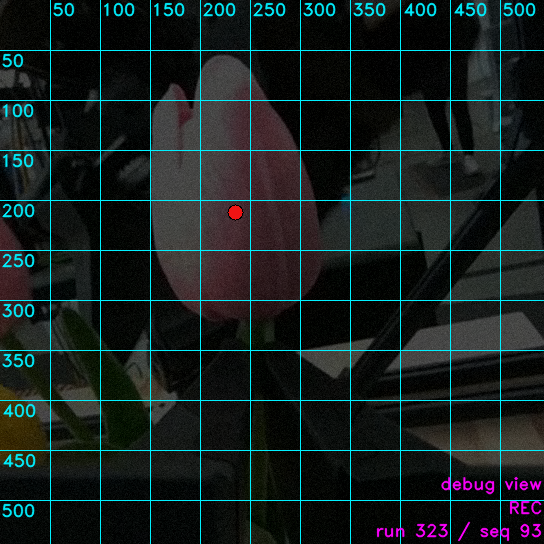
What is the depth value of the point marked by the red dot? About 89 mm
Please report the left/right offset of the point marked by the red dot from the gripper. Left by 6 mm
